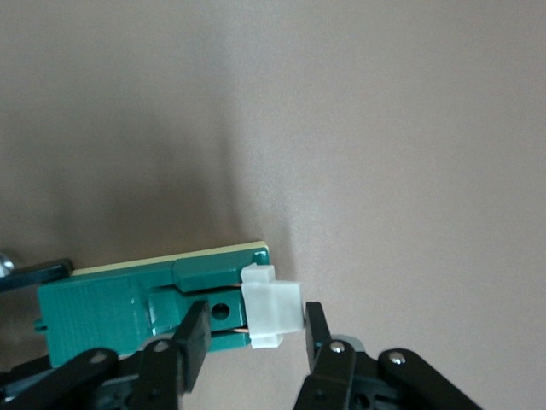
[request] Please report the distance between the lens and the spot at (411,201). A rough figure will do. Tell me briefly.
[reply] Relative to the camera, the spot at (411,201) sits at a depth of 22 centimeters.
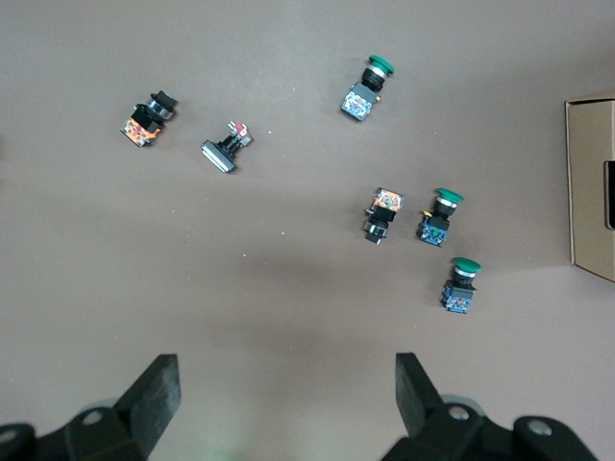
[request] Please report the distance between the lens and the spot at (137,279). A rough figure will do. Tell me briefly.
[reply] Relative to the camera, the spot at (137,279) sits at a depth of 57 centimeters.
